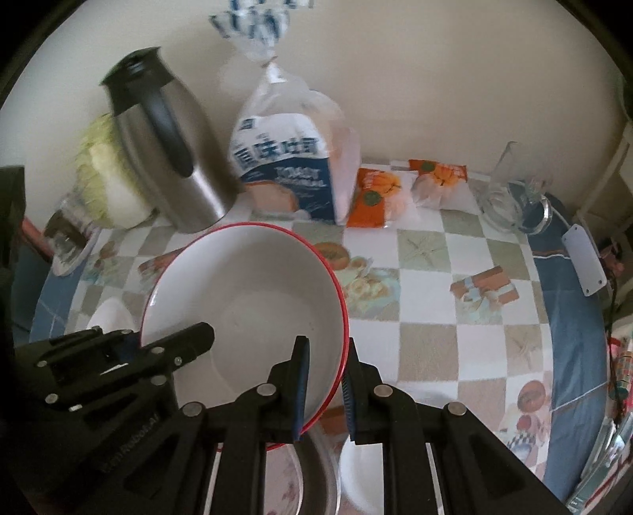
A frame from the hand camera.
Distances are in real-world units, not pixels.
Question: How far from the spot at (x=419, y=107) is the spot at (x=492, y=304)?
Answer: About 285 millimetres

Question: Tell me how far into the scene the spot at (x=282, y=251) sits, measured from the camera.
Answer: About 130 millimetres

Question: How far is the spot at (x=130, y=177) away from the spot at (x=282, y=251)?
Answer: About 330 millimetres

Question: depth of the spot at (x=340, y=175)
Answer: About 237 millimetres

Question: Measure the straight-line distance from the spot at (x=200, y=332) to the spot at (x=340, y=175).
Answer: About 199 millimetres

